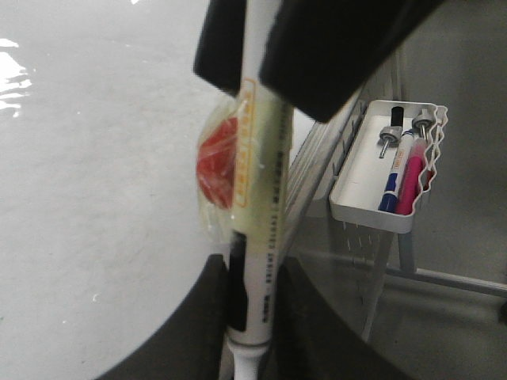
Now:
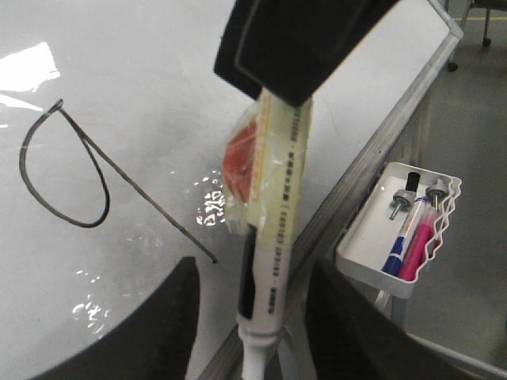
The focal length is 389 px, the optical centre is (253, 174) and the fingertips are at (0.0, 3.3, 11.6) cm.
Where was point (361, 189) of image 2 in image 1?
[335, 135]
